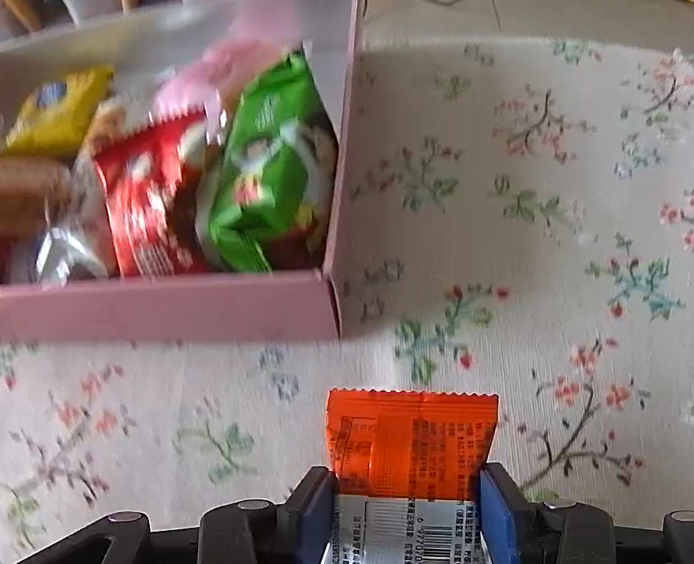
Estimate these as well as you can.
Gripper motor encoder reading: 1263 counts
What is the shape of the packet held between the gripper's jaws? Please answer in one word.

Rectangular

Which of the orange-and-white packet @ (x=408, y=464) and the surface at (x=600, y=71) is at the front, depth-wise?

the orange-and-white packet @ (x=408, y=464)

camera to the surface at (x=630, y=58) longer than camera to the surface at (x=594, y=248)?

yes

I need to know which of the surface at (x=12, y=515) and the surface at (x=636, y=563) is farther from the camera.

the surface at (x=12, y=515)

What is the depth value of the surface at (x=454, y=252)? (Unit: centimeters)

about 23.4 cm

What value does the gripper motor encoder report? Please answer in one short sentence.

The gripper motor encoder reports 1263 counts.

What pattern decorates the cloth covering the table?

Floral sprigs and branches

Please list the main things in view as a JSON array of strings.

["pink box", "yellow packet", "red packet", "green packet", "orange and white packet", "tablecloth", "gripper"]

